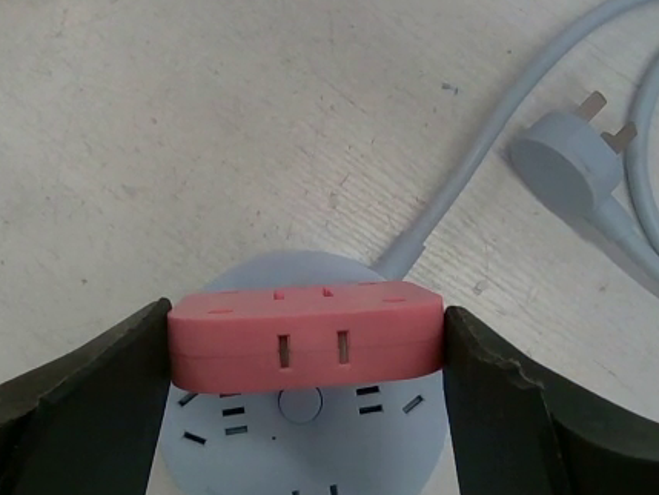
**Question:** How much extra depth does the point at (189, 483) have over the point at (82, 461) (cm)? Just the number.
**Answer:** 10.6

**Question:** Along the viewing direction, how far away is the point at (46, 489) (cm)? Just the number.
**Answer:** 8.2

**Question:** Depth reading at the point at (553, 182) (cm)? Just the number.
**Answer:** 21.1

